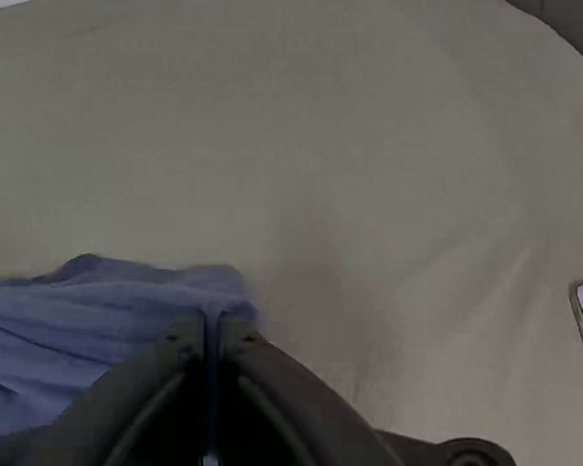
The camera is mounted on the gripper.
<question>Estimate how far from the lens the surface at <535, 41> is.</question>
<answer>about 51.1 cm</answer>
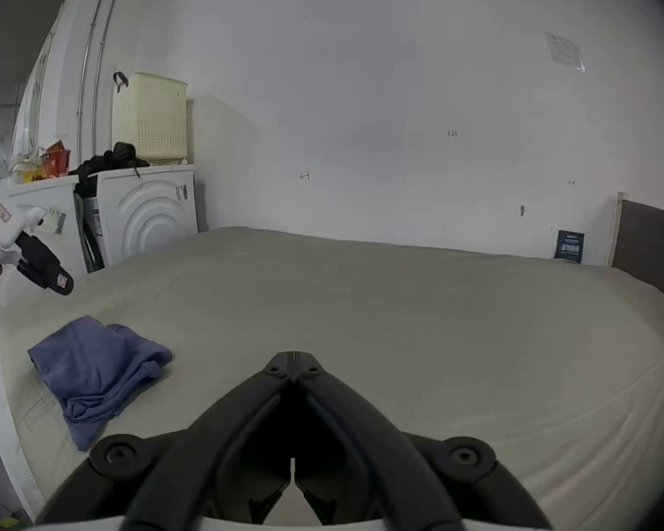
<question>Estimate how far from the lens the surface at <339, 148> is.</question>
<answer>about 99.1 cm</answer>
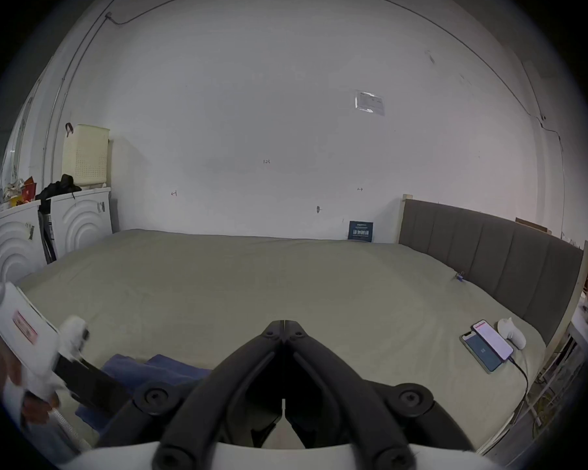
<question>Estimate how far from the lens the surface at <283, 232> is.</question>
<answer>about 117.7 cm</answer>
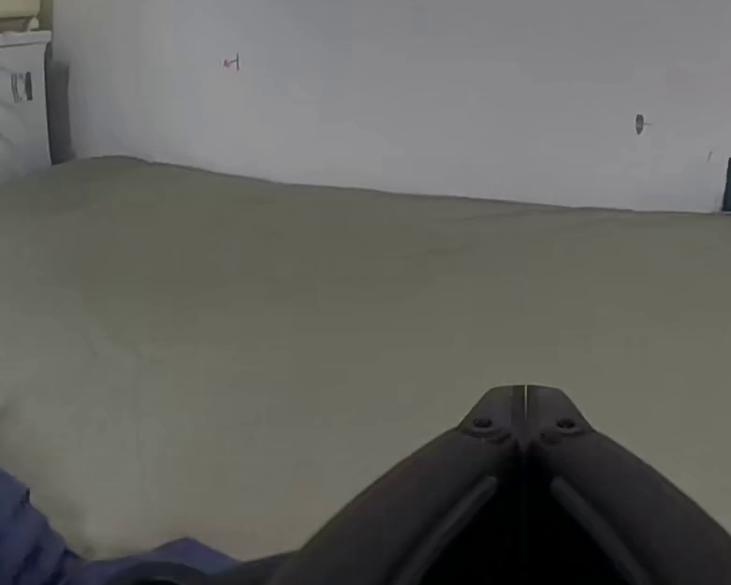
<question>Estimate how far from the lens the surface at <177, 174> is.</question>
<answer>about 128.2 cm</answer>
